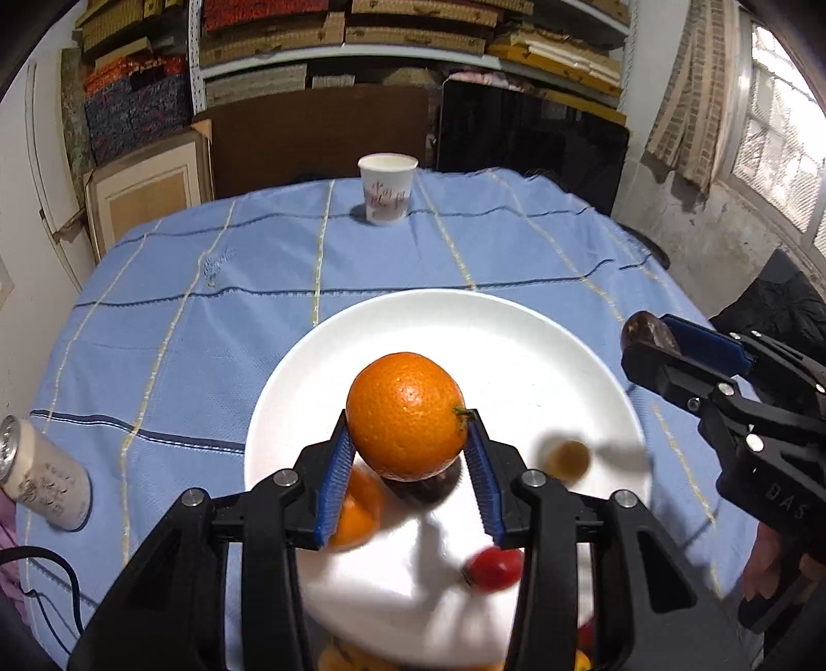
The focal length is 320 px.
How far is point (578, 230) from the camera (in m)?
0.431
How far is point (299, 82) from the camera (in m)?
0.828
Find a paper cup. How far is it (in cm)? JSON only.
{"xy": [385, 173], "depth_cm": 33.4}
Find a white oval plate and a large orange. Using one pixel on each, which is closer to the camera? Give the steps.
White oval plate: at (394, 597), depth ≈ 12.9 cm
Large orange: at (406, 406), depth ≈ 9.5 cm
Depths: 9.5 < 12.9
Closer to the camera: large orange
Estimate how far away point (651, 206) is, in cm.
114.0
